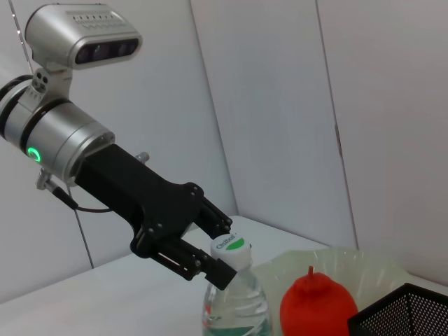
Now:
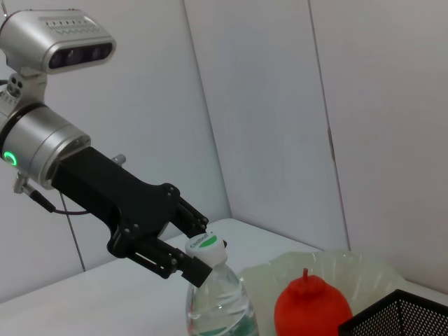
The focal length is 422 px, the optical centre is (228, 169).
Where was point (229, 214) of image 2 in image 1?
[236, 211]
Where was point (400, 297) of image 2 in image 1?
[409, 291]
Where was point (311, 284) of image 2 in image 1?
[317, 282]
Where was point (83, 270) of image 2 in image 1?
[91, 267]
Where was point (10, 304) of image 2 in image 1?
[20, 300]
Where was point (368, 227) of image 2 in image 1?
[375, 223]
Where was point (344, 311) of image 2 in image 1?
[349, 307]
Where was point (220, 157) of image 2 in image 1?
[227, 154]
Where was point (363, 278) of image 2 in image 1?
[371, 273]
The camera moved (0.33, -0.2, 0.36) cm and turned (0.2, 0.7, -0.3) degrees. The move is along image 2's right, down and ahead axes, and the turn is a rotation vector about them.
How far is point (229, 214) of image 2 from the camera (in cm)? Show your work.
In image 1: (236, 211)
Lens distortion: small
With the camera's turn undone = (236, 211) rotated by (-0.2, -0.7, 0.3) degrees = (231, 213)
Parallax in x = 231 - 229 = 2 px, too small to triangulate
Depth by eye ~ 100.5 cm
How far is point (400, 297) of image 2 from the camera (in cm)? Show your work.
In image 1: (409, 291)
Lens distortion: small
With the camera's turn undone = (409, 291) rotated by (-0.2, -0.7, 0.3) degrees = (402, 293)
Parallax in y = 293 - 297 = -4 px, too small to triangulate
Depth by eye ~ 35.1 cm
